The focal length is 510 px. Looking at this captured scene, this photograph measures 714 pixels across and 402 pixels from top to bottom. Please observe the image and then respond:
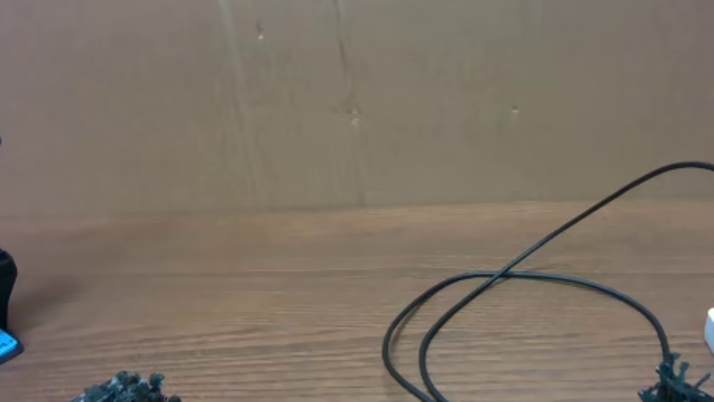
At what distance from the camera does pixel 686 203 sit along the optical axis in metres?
0.54

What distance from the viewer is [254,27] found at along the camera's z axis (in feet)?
2.03

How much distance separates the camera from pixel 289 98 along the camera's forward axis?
0.64 m

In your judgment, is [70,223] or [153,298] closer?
[153,298]

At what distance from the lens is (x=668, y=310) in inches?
15.09

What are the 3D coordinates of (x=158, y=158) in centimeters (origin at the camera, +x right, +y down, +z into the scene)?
(-26.8, -5.8, 72.1)

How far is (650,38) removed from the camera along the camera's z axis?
0.51m

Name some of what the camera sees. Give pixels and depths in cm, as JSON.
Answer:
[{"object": "brown cardboard wall", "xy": [412, 64], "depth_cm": 58.9}]

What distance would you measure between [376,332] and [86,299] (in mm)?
324

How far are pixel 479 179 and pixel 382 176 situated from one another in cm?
12.2

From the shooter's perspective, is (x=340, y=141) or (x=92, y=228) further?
(x=92, y=228)

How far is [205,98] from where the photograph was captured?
26.40 inches

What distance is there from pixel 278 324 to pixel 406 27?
352mm

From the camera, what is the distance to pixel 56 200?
2.602 feet

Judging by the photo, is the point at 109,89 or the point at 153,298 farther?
the point at 109,89

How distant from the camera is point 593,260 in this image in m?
0.47

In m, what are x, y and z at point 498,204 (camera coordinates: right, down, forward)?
(0.177, 0.005, 0.617)

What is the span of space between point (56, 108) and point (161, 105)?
0.16 meters
